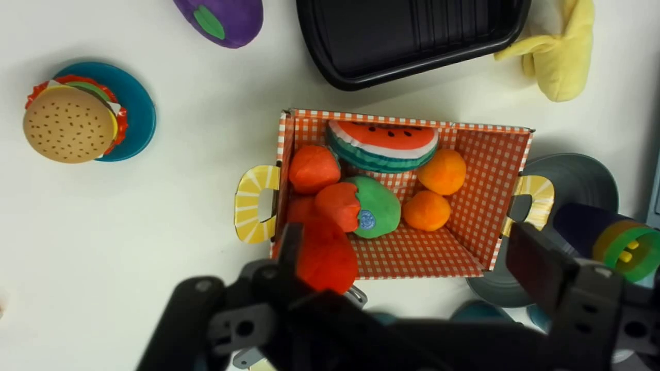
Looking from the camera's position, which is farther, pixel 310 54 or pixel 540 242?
pixel 310 54

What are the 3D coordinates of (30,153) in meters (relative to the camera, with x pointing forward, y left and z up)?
(0.388, 0.307, 0.034)

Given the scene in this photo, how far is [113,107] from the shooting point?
365mm

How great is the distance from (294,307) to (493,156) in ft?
1.268

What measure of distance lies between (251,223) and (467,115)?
1.010 feet

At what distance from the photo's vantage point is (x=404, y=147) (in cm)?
41.8

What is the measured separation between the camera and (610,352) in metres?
0.078

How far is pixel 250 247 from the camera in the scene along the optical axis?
0.491 meters

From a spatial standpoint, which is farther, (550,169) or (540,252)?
(550,169)

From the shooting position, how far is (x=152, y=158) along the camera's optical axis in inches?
16.44

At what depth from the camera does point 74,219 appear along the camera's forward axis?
0.425 m

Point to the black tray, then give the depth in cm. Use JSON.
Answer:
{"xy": [368, 43], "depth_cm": 41.5}

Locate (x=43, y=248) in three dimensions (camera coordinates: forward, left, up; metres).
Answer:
(0.430, 0.327, -0.069)

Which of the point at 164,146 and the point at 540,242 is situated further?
the point at 164,146

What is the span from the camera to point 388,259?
0.439 m

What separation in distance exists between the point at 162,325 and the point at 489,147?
0.409 metres

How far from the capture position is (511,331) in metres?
0.093

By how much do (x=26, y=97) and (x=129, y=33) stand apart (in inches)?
4.65
